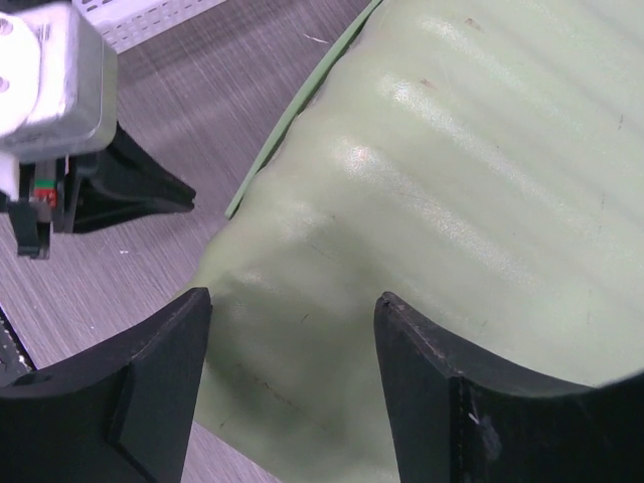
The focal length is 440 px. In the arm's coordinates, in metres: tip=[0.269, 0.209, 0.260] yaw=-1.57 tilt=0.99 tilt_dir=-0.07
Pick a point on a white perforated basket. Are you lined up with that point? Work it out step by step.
White perforated basket: pixel (130, 20)
Spot straight below the gripper: (288, 299)
Gap right in the image ≈ -0.109 m
Gap up in the image ≈ 0.213 m
Image right, in the arm's axes = (cos(yaw), sin(yaw)) = (cos(-1.57), sin(-1.57)) = (0.001, -1.000)
Image up, in the arm's axes = (-sin(yaw), cos(yaw)) = (1.000, 0.001)
Move = gap right · image right + gap up · image up = -0.109 · (0.001, -1.000) + 0.213 · (1.000, 0.001) = (0.213, 0.109) m
New position = tip + move = (0.269, 0.209) + (0.213, 0.109) = (0.482, 0.318) m
Length of the move = √(0.213² + 0.109²) = 0.239 m
Lined up (within 0.02 m)? 0.239 ≥ 0.02, so no
